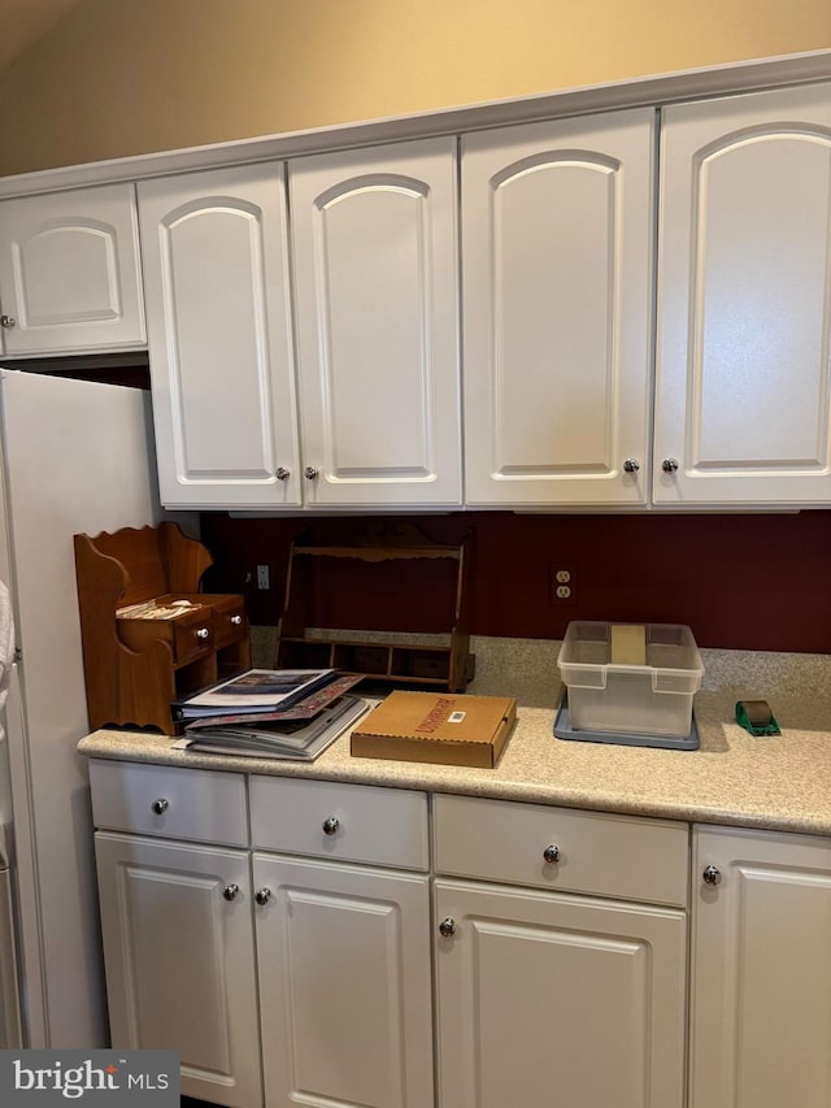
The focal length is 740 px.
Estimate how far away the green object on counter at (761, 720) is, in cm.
164.8
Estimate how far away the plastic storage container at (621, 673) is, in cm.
161.7
